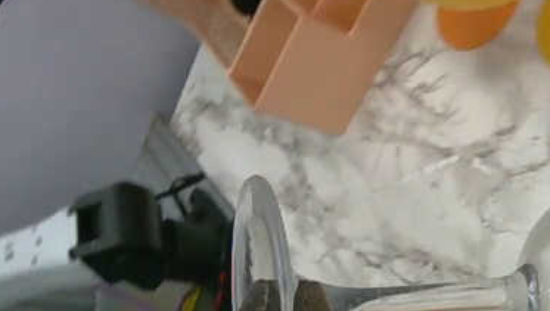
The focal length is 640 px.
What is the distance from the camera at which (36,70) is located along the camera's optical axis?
804 mm

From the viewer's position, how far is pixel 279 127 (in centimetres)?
63.4

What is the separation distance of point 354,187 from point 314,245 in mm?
66

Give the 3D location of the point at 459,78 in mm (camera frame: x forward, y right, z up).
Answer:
(453, 132, 54)

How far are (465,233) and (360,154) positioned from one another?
0.436 ft

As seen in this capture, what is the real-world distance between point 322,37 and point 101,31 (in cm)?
41.4

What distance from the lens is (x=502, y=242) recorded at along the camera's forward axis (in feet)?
1.281

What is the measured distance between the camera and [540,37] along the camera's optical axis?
0.401 metres

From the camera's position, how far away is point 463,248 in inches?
16.30

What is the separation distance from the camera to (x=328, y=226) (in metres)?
0.538

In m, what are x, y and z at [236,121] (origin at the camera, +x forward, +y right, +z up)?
(0.709, -0.040, 0.036)

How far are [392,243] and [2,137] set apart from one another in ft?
1.838

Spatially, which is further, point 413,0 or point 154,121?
point 154,121

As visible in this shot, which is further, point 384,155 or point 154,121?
point 154,121

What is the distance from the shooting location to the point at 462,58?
45.5cm

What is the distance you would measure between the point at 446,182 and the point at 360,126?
113mm

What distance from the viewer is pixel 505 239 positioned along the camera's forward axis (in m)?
0.390

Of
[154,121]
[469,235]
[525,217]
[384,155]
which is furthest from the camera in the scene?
[154,121]

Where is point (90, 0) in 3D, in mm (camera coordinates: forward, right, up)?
(795, -218, 183)

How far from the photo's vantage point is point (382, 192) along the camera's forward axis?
1.615 ft

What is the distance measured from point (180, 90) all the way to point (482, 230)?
0.573 metres

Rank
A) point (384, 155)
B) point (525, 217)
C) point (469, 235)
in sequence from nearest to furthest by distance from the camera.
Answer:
point (525, 217)
point (469, 235)
point (384, 155)

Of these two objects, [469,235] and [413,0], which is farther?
[413,0]
